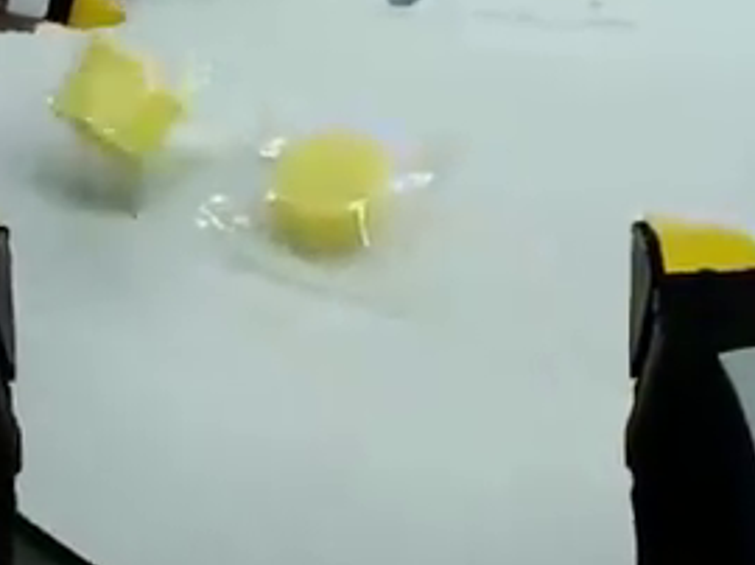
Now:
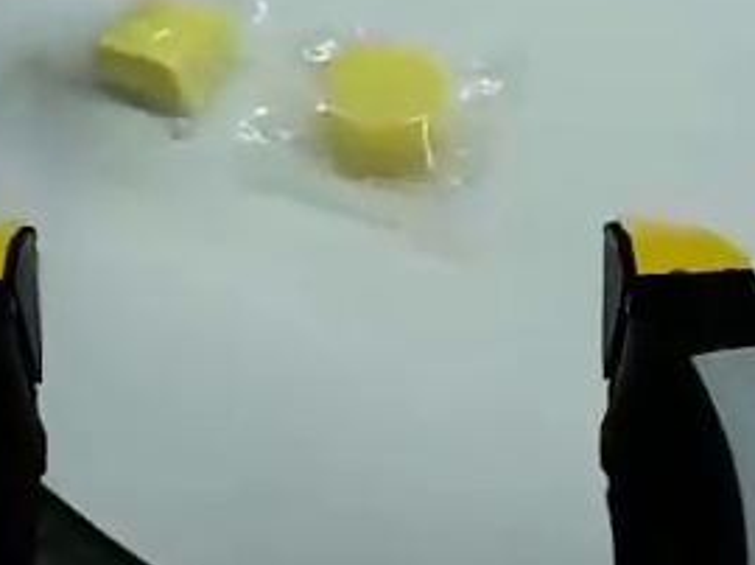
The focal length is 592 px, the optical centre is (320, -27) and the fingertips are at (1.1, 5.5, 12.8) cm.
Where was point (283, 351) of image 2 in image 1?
[245, 402]
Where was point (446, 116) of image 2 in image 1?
[384, 203]
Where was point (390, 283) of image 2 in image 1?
[340, 345]
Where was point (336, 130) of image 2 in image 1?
[287, 215]
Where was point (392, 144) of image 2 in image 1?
[340, 226]
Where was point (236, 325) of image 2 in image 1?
[200, 380]
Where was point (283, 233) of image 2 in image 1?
[241, 303]
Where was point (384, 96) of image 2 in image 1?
[330, 187]
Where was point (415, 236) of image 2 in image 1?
[367, 308]
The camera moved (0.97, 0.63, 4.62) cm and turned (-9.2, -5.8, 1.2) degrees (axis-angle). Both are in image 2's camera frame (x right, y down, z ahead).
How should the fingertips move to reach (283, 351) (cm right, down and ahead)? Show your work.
Same point in image 1: (245, 402)
Lens distortion: too large to triangulate
Depth ≈ 24.2 cm
Right of the camera ≈ -1.8 cm
Down from the camera ≈ 18.2 cm
Offset = (right, down, depth) − fingertips = (-1.8, 18.2, 24.2) − (1.1, 5.5, 12.8) = (-2.9, 12.7, 11.4) cm
Between the fingers? no
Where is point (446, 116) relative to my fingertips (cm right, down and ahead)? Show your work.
Same point in image 1: (384, 203)
Lens distortion: too large to triangulate
Depth ≈ 31.5 cm
Right of the camera ≈ 6.9 cm
Down from the camera ≈ 7.9 cm
Offset = (right, down, depth) − fingertips = (6.9, 7.9, 31.5) − (1.1, 5.5, 12.8) = (5.8, 2.4, 18.7) cm
Between the fingers? no
